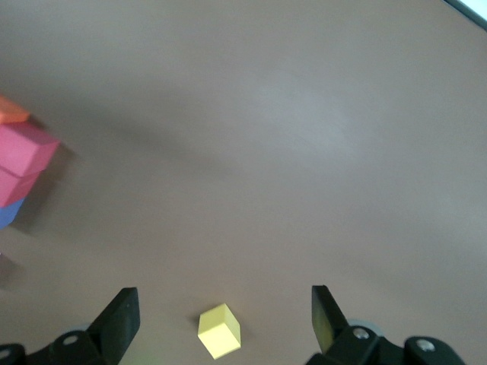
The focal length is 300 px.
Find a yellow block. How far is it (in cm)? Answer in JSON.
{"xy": [218, 330], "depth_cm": 55.3}
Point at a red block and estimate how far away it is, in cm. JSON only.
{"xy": [12, 113], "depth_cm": 44.6}
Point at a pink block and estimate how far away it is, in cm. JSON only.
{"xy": [27, 148], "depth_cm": 43.8}
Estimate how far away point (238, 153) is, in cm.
52.2
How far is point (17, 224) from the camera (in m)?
0.533
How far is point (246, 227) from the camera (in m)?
0.560
